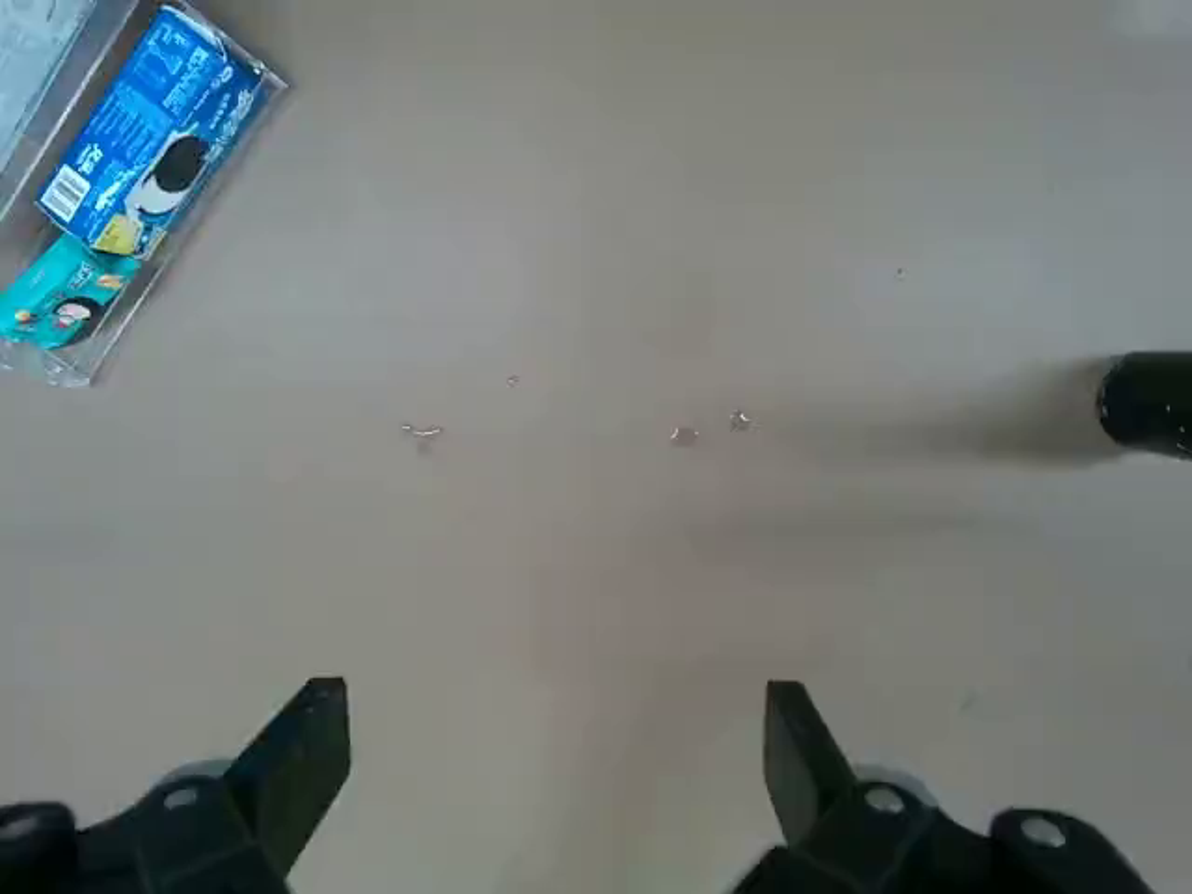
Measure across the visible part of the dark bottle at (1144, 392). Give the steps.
True size ≈ 8.1 cm
Edge pixels: (1144, 352), (1144, 449)
Size in the image = 449 - 352 = 97 px
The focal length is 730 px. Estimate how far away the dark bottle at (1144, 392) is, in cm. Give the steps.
Depth = focal length × true size / size in the image = 730 × 8.1 / 97 = 61.0 cm
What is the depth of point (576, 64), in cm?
57.9
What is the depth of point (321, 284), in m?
0.607
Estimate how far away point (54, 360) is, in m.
0.610
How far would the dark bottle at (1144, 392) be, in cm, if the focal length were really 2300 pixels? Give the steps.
Depth = focal length × true size / size in the image = 2300 × 8.1 / 97 = 192.1 cm
